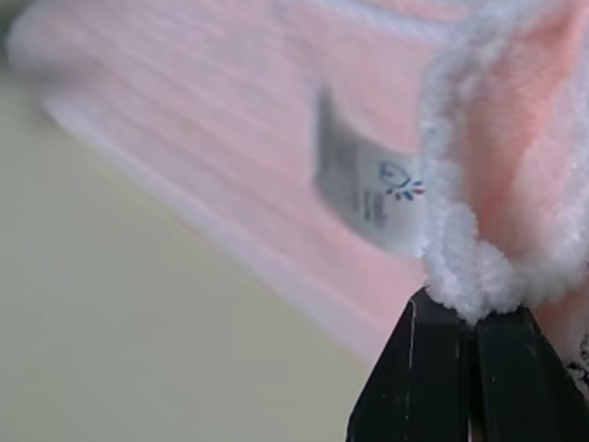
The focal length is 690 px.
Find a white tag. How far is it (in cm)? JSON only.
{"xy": [370, 187], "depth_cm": 22.5}
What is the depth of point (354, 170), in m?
0.232
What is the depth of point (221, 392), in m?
0.211
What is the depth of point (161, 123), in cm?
28.3
